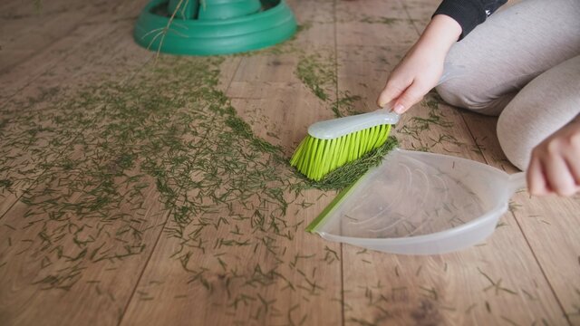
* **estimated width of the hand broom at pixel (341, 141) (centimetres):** 5
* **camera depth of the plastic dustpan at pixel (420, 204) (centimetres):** 63
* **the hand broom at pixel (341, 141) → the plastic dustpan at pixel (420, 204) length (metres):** 0.11
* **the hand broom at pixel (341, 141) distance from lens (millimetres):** 668
